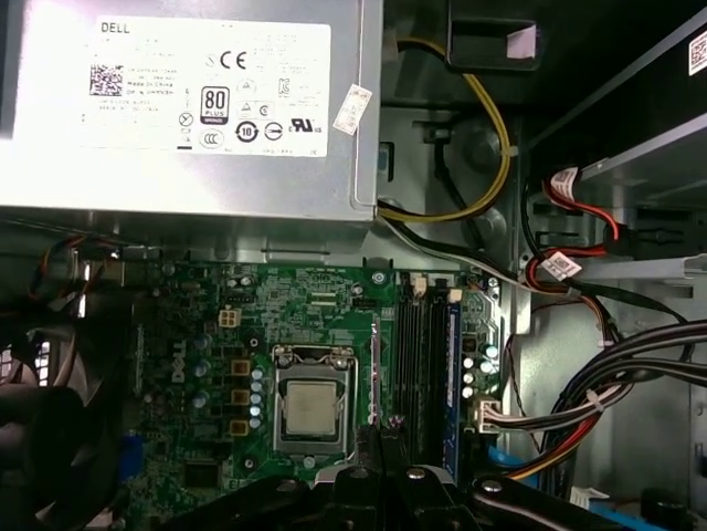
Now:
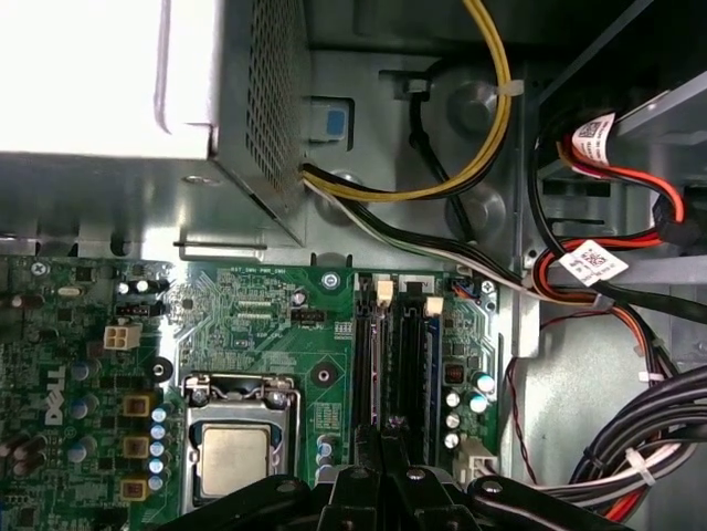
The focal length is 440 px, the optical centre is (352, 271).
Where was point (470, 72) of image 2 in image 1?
[480, 122]
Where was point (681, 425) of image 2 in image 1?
[623, 372]
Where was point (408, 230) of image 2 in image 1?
[435, 241]
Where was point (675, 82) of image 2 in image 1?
[612, 153]
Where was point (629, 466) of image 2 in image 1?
[587, 400]
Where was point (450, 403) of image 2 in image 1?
[466, 365]
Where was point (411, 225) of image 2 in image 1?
[436, 236]
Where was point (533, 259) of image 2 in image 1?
[525, 262]
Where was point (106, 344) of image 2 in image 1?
[221, 323]
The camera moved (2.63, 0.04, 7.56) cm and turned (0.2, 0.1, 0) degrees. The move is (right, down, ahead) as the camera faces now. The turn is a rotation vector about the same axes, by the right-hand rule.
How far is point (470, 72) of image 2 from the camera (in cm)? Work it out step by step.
Same point in image 1: (480, 122)
Lens distortion: small
Corrected for the turn = (480, 122) rotated by (-0.2, -0.1, 0) degrees = (479, 124)
Parallax in y = 124 - 72 = 52 px
Pixels from centre = 124 - 271 = -147 px
Depth = (focal length * move down - pixels from centre * move ahead) / parallax = (440 * 0.04 - (-147) * 7.56) / 52 = (17.6 - (-1111.32)) / 52 = 1128.92 / 52 = 21.7 cm
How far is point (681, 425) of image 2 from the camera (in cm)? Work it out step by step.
Same point in image 1: (623, 372)
Lens distortion: small
Corrected for the turn = (623, 372) rotated by (-0.2, -0.1, 0) degrees = (622, 374)
Parallax in x = 622 - 681 = -59 px
Pixels from centre = 622 - 352 = 270 px
Depth = (focal length * move right - pixels from centre * move ahead) / parallax = (440 * 2.63 - 270 * 7.56) / (-59) = (1157.2 - 2041.2) / (-59) = -884 / (-59) = 15.0 cm
